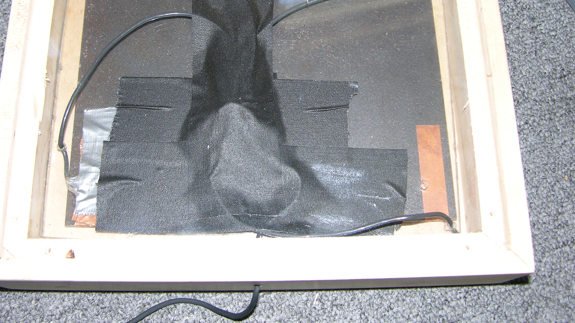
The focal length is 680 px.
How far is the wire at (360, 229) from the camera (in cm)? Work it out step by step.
Edge pixels: (256, 230), (453, 223)
Physical size: about 10.3 cm
Size in pixels = sqrt((453 - 256)^2 + (230 - 223)^2) = 197 px
Distance = focal length * physical size / size in pixels = 680 * 10.3 / 197 = 35.6 cm
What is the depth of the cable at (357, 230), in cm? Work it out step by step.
Edge pixels: (255, 231), (453, 224)
Physical size: about 10.4 cm
Size in pixels = sqrt((453 - 255)^2 + (231 - 224)^2) = 198 px
Distance = focal length * physical size / size in pixels = 680 * 10.4 / 198 = 35.7 cm
